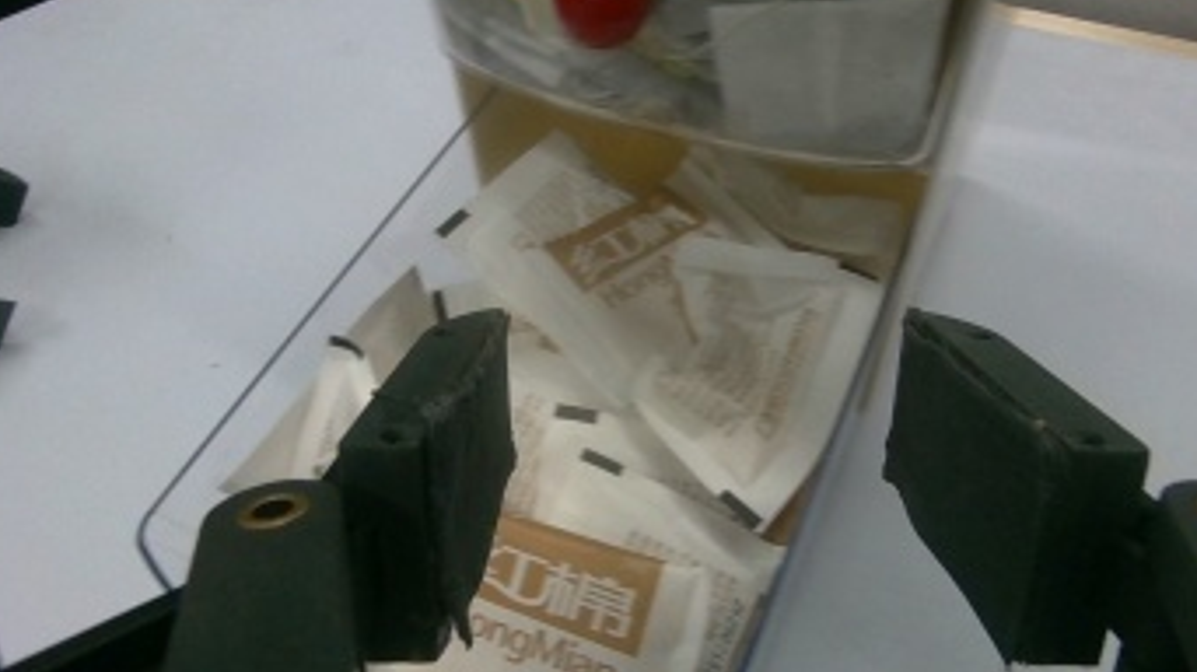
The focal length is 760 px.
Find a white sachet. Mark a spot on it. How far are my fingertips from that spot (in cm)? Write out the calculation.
Where the fingertips would meet: pixel (692, 355), depth: about 11.2 cm
White sachet: pixel (740, 400), depth: about 16.6 cm
Ahead = object depth - fingertip depth = 16.6 - 11.2 = 5.4 cm
Right of the fingertips: about 1.5 cm
Down from the fingertips: about 1.3 cm
Distance = sqrt(ahead^2 + right^2 + down^2) = sqrt(5.4^2 + 1.5^2 + 1.3^2) = 5.8 cm
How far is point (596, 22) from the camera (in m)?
0.13
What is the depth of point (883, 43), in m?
0.13
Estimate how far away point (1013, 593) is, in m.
0.07
